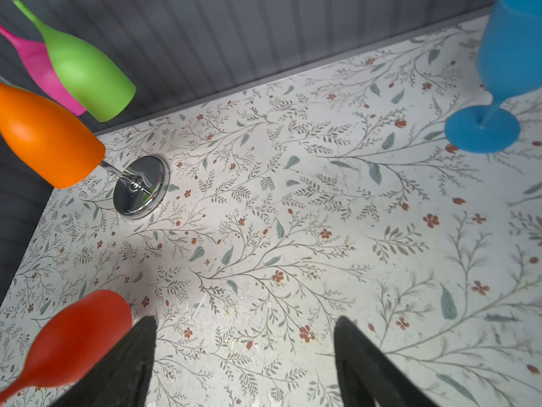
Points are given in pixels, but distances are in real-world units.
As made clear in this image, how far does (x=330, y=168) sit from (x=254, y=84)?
27.8 centimetres

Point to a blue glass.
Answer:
(522, 56)

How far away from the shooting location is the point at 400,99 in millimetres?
395

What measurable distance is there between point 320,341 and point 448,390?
0.123 meters

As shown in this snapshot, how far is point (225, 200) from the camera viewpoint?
419 mm

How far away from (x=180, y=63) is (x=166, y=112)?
13.2 cm

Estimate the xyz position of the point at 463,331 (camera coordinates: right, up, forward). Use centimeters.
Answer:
(19.9, -12.5, 26.8)

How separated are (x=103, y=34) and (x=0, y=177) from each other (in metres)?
0.468

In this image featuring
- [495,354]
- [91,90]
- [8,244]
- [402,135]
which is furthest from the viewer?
[8,244]

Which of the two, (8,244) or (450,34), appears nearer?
(450,34)

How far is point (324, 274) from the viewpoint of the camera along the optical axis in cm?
32.5

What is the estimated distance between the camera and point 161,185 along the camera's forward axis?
464 millimetres

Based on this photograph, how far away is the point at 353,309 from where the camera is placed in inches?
11.83

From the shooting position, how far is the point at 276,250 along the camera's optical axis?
356 mm

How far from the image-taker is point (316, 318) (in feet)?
1.007

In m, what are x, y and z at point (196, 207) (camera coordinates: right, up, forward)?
(-0.148, -0.007, 0.433)

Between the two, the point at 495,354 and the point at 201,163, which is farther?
the point at 201,163

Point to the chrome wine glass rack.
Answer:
(139, 187)

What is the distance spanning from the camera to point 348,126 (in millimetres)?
405
